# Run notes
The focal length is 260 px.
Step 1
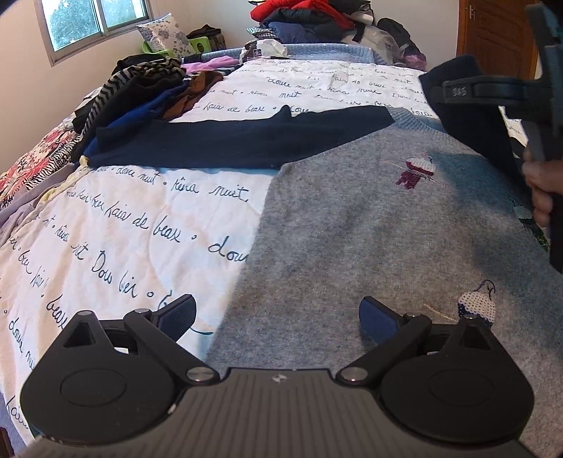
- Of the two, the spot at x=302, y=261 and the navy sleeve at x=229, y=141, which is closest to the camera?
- the spot at x=302, y=261
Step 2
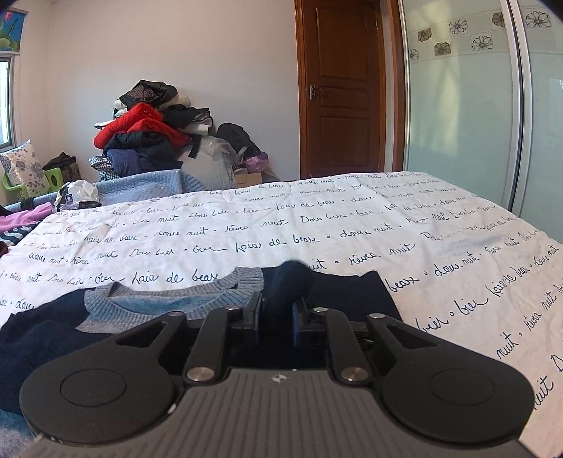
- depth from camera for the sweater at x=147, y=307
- 0.234 meters
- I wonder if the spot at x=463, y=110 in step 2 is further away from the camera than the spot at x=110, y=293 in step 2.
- yep
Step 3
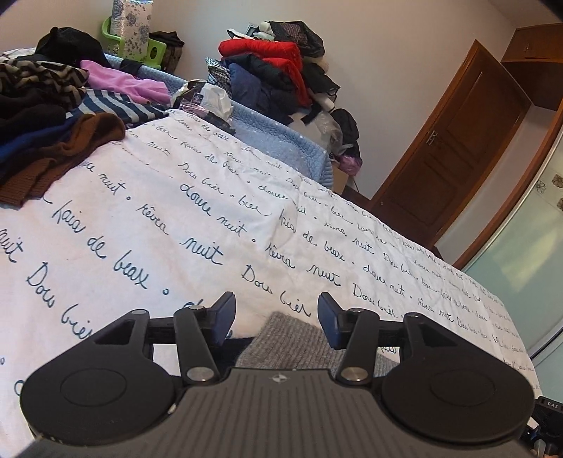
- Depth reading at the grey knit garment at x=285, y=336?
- 0.208 meters
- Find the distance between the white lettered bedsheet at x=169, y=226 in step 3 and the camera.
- 0.251 meters
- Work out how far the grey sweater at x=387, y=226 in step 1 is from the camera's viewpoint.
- 0.209 meters
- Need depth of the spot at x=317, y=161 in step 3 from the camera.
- 0.800 meters
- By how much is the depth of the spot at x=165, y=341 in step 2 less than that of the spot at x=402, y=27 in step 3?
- 1.441 meters
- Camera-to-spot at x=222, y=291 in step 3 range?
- 0.226 meters
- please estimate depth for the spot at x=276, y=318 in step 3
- 0.223 meters
